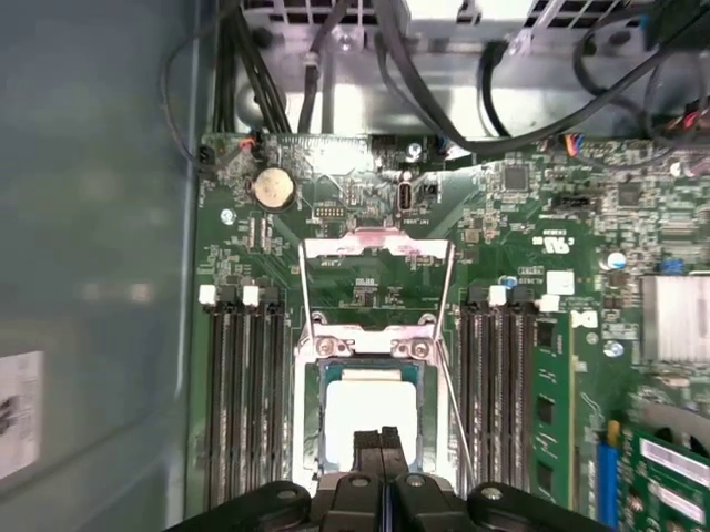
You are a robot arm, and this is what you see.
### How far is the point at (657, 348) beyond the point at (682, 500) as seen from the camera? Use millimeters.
42

